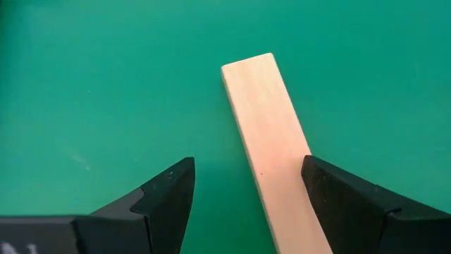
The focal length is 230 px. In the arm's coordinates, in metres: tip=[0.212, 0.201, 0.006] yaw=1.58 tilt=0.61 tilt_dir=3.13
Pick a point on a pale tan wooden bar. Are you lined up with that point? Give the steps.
Pale tan wooden bar: at (271, 149)
Where the gripper would land if it went straight down: (245, 172)
Error right in the picture: about 0.013 m
Error up in the picture: about 0.011 m
Picture right, in the arm's axes = (cos(yaw), sin(yaw)) = (cos(1.58), sin(1.58)) = (-0.009, 1.000)
Picture up, in the arm's axes = (-sin(yaw), cos(yaw)) = (-1.000, -0.009)
Move = error right * picture right + error up * picture up = 0.013 * (-0.009, 1.000) + 0.011 * (-1.000, -0.009) = (-0.011, 0.013) m
Goal = tip + move = (0.212, 0.201) + (-0.011, 0.013) = (0.201, 0.214) m
Distance to move = sqrt((-0.011)^2 + 0.013^2) = 0.017 m
Lined up (within 0.02 m)? 0.017 < 0.02, so yes
